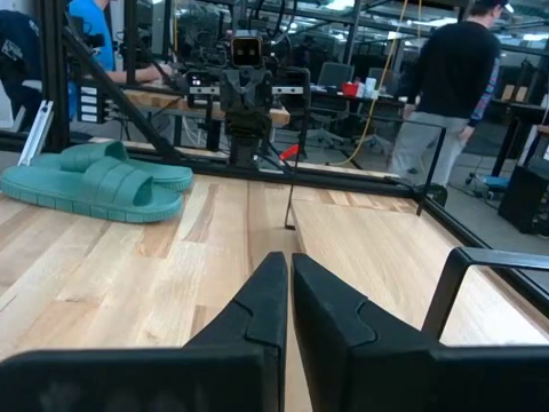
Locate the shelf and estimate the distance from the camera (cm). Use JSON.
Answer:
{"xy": [516, 285], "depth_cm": 47.9}

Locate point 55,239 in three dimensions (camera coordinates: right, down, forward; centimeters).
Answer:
(-26.2, 4.0, 43.5)

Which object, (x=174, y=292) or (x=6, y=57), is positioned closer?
(x=174, y=292)

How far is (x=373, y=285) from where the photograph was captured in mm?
373

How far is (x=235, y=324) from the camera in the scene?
65 mm

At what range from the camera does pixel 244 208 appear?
2.009 feet

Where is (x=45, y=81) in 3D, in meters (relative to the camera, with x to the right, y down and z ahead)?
(-0.417, -0.226, 0.655)

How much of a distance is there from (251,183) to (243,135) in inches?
3.74

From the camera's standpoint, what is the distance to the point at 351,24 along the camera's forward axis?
13.444 ft

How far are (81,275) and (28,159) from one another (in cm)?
36.2

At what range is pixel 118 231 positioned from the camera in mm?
476

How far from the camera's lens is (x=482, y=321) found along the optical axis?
14.07 inches

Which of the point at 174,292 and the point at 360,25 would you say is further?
the point at 360,25

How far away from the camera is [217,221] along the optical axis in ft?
1.808

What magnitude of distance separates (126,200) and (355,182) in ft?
1.582

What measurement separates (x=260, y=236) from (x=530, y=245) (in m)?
3.132

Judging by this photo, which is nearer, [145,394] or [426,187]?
[145,394]

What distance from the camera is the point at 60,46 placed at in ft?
2.098
